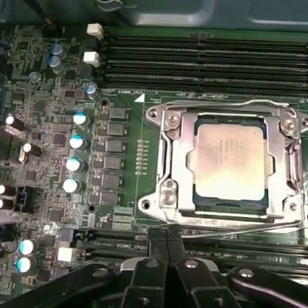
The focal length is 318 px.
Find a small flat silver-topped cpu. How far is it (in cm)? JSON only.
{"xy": [231, 161], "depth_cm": 18.1}
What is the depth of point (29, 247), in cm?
17.5
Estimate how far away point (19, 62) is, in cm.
21.7
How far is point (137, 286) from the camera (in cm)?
9.3
